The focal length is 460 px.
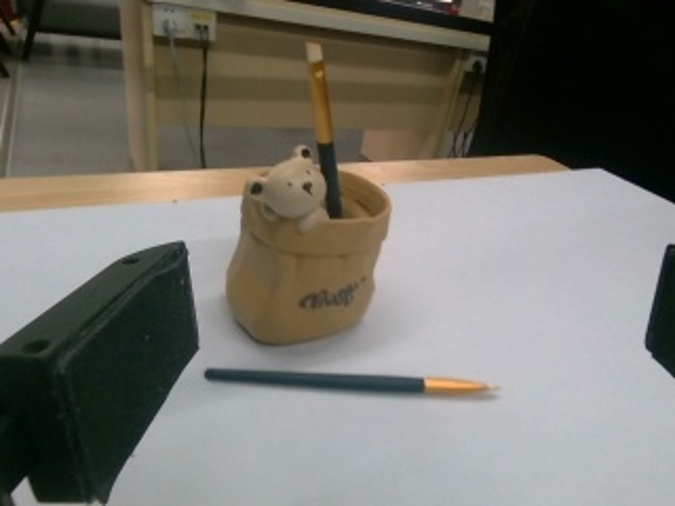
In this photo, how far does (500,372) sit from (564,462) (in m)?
0.06

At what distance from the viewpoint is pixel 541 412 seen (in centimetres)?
23.9

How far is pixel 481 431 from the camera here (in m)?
0.22

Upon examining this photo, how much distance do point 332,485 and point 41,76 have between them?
3.40 meters

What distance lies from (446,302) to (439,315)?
0.02 metres

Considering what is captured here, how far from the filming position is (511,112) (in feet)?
4.84

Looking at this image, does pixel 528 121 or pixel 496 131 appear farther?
pixel 496 131

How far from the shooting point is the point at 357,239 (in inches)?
9.02

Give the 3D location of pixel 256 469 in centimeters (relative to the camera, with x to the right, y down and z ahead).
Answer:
(-3.3, 8.9, 19.2)

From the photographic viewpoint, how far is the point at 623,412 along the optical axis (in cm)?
24.6

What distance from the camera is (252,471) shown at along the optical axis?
19.1cm

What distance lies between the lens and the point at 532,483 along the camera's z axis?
20.2 cm

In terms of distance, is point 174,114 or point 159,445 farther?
point 174,114

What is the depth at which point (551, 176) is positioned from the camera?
58.1 cm

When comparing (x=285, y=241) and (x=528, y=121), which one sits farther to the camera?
(x=528, y=121)

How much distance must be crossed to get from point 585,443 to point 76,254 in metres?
0.31

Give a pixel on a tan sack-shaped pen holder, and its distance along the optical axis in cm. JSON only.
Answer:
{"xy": [306, 264], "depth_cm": 22.5}

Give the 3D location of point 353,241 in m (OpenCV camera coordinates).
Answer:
(0.008, -0.006, 0.228)
